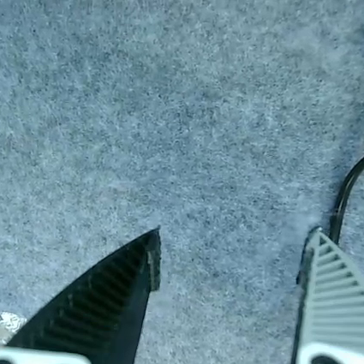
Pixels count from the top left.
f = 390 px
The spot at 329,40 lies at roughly 176mm from the camera.
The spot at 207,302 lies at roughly 210mm from the camera.
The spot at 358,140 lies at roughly 177mm from the camera.
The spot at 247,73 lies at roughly 189mm from the camera.
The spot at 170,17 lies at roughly 196mm from the camera.
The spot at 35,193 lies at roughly 233mm from the camera.
